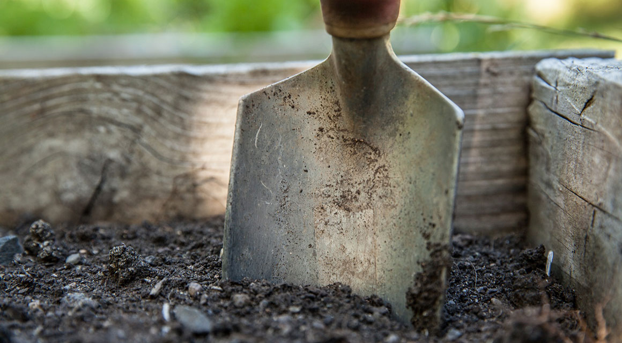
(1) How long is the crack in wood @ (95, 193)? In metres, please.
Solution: 0.035 metres
